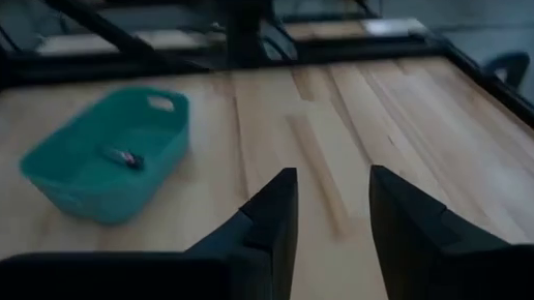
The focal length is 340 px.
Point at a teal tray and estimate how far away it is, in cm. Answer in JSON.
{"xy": [101, 190], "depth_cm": 27.3}
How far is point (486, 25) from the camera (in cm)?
308.3
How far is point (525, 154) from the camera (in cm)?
40.9
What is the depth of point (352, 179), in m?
0.368
